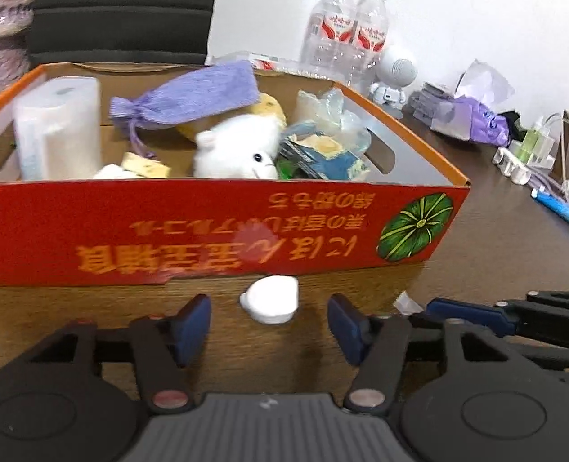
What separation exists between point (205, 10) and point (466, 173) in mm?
436

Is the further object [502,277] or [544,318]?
[502,277]

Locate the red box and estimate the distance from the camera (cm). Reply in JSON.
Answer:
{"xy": [183, 224], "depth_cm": 15.1}

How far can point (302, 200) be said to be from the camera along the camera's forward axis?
0.164m

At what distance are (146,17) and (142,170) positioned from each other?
29.1 cm

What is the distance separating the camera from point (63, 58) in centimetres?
33.5

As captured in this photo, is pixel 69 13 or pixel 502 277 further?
pixel 69 13

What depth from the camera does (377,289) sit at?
215 millimetres

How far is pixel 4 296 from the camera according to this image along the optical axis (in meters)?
0.137

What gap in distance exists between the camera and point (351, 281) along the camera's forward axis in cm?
21.6

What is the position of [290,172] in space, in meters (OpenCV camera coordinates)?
(0.005, -0.044, 0.254)

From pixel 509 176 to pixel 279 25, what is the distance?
0.494 metres

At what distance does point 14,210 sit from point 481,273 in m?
0.330

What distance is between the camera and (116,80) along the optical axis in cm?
28.5

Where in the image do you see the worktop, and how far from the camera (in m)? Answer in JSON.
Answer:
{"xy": [48, 313], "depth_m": 0.141}

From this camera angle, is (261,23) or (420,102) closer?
(261,23)

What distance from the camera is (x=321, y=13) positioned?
18.60 inches

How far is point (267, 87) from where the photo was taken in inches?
13.63

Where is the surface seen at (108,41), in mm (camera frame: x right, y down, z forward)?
(-231, -251, 348)

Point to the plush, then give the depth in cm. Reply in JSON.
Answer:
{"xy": [239, 152], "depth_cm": 23.6}
